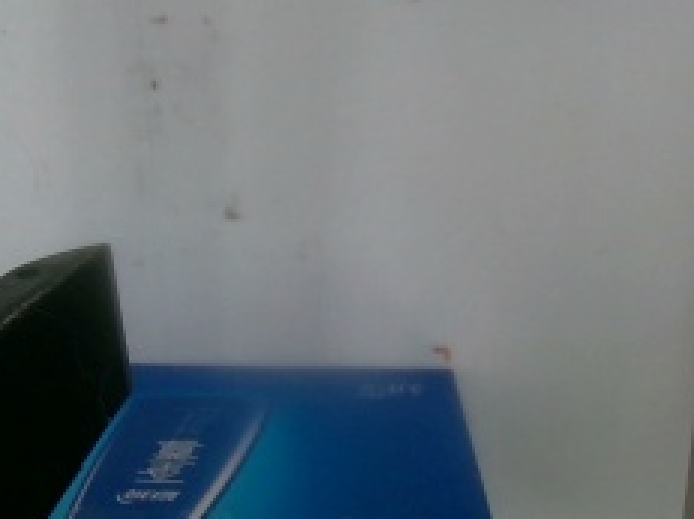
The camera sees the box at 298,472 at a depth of 261 mm.
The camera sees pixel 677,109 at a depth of 325 mm.
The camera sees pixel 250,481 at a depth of 253 mm.
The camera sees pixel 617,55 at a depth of 320 mm.
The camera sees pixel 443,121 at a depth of 331 mm.
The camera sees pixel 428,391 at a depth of 333 mm.
